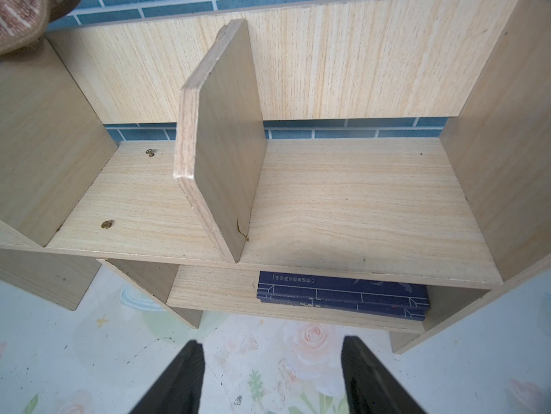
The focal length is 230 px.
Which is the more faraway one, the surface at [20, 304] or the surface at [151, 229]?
the surface at [20, 304]
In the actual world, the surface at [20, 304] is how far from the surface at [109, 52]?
0.546 metres
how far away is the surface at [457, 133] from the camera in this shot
0.226 metres
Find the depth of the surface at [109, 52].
0.208 metres
